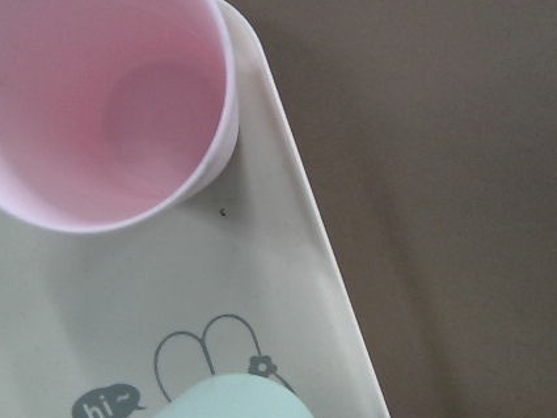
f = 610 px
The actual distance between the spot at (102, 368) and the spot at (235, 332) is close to 54 mm.
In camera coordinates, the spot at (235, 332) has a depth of 233 mm.
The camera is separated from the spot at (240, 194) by 233 mm.
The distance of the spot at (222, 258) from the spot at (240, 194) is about 26 mm.
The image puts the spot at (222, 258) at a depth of 233 mm.
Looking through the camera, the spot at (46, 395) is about 238 mm away.
